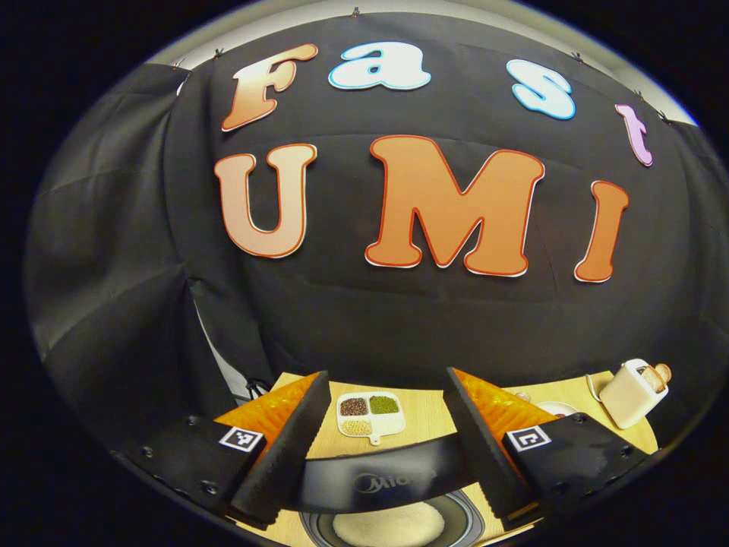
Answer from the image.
depth to the surface at (x=394, y=149): 43.0 cm
the surface at (x=506, y=227) depth estimate: 44.4 cm
estimated depth of the surface at (x=447, y=257): 49.5 cm
the surface at (x=484, y=313) → the surface at (x=506, y=227) length: 23.9 cm
farther object (the surface at (x=501, y=210) | the surface at (x=484, y=313)): The surface at (x=484, y=313)
the surface at (x=279, y=261) z distance from camera: 59.6 cm
camera range to the surface at (x=508, y=415): 7.8 cm
